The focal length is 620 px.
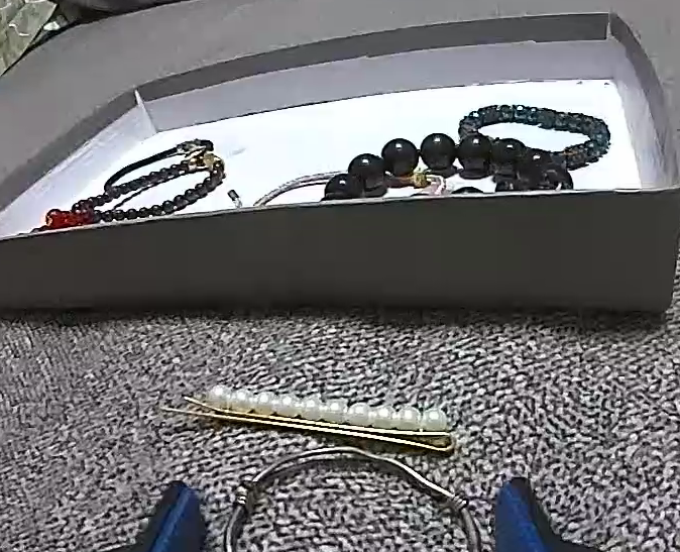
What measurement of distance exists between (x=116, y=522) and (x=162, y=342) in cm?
6.9

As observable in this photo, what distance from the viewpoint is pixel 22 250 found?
206 mm

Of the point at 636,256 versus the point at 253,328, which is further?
the point at 253,328

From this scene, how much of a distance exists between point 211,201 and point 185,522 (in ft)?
0.609

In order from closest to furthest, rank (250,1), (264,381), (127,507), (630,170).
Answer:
(127,507), (264,381), (630,170), (250,1)

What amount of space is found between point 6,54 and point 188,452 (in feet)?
3.518

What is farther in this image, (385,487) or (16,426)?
(16,426)

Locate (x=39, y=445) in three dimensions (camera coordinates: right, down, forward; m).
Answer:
(-0.089, 0.048, 0.163)

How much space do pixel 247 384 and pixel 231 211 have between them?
0.154 feet

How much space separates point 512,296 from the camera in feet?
0.518

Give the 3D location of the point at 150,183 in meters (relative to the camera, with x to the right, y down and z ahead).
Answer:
(-0.096, -0.049, 0.305)

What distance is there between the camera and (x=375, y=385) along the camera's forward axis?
0.151 m

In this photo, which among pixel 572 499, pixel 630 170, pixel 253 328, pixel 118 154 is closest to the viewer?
pixel 572 499

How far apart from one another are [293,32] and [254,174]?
0.326 metres

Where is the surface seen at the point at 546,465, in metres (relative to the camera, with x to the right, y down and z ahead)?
(0.043, 0.039, 0.121)

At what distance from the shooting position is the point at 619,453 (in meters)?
0.118

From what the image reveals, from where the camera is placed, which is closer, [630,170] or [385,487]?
[385,487]

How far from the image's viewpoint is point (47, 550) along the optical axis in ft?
0.416

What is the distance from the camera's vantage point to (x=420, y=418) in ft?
0.437

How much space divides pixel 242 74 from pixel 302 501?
0.285 metres

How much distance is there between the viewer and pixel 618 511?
106 millimetres

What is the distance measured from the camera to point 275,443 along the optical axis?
0.140m

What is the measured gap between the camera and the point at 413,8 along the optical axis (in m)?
0.538
